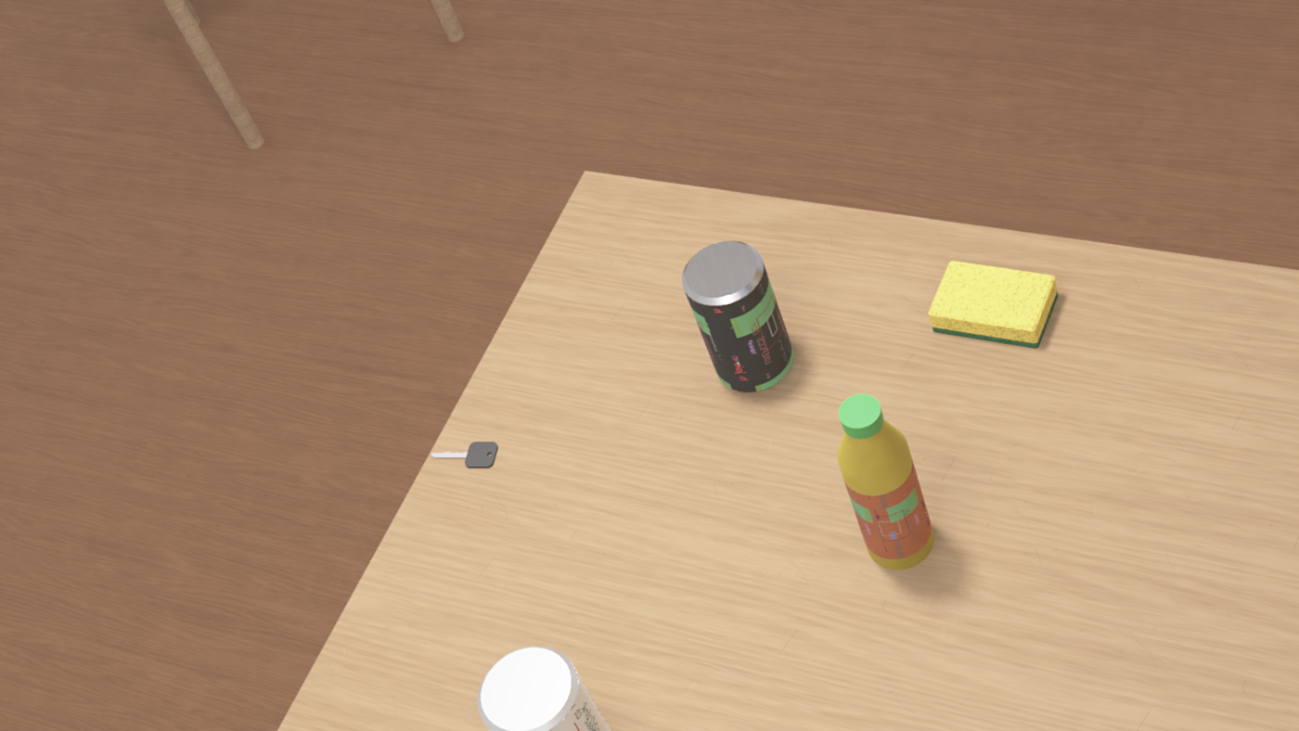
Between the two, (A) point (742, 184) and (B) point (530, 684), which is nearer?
(B) point (530, 684)

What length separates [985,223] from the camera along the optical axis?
3.040 m

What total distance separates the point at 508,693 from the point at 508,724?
24 mm

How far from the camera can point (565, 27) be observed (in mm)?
3544

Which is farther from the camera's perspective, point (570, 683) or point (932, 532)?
point (932, 532)

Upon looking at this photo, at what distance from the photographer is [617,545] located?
66.63 inches

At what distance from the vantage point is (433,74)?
355.9cm

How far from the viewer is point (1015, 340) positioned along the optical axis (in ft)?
5.595

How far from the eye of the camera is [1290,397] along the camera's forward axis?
5.288ft

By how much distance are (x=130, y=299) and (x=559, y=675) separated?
2090 millimetres

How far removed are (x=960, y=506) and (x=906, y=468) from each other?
118 millimetres

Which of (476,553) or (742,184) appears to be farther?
(742,184)

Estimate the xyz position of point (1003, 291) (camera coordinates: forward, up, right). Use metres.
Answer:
(1.714, 0.059, 0.284)

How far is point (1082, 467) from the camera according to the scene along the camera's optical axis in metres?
1.622

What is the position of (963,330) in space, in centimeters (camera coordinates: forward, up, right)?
(172.1, 2.8, 25.3)

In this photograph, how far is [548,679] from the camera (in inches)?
58.98

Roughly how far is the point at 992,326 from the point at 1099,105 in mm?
1513
